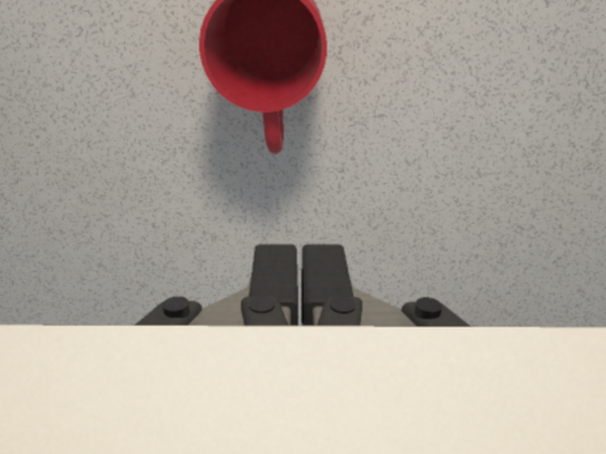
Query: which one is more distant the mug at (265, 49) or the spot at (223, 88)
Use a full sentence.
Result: Comparing how far the mug at (265, 49) and the spot at (223, 88) are from the camera, the farther is the mug at (265, 49).
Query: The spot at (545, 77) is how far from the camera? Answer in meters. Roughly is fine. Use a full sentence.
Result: Relative to the camera, the spot at (545, 77) sits at a depth of 0.37m.
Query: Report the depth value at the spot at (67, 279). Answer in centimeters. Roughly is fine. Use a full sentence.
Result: The spot at (67, 279) is at a depth of 45cm.
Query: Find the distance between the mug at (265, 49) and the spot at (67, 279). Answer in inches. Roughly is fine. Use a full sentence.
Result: The mug at (265, 49) and the spot at (67, 279) sit about 10in from each other.
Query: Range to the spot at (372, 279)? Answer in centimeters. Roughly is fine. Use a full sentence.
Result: The spot at (372, 279) sits 45cm from the camera.
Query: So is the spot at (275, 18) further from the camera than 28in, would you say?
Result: No.
